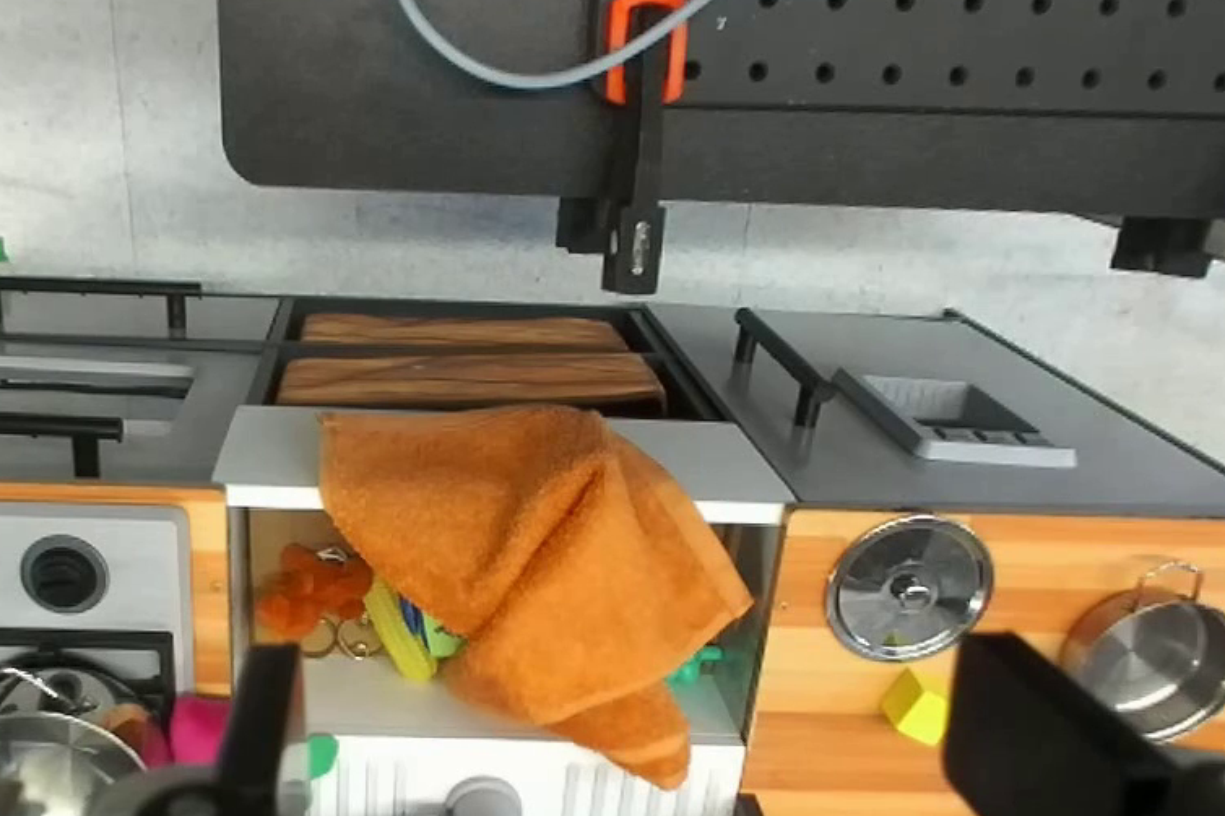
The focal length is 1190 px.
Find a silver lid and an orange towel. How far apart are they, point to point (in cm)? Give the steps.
Silver lid: pixel (909, 587), depth ≈ 73.1 cm
Orange towel: pixel (504, 509), depth ≈ 69.6 cm
Gap across the image ≈ 25.4 cm
Depth gap = 73.1 − 69.6 = 3.5 cm
Total distance = √(gap across the image² + depth gap²) = √(25.4² + 3.5²) = 25.6 cm
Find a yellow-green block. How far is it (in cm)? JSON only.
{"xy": [917, 704], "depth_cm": 75.1}
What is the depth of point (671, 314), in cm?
122.3
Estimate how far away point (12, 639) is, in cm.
72.1
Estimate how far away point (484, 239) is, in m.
1.208
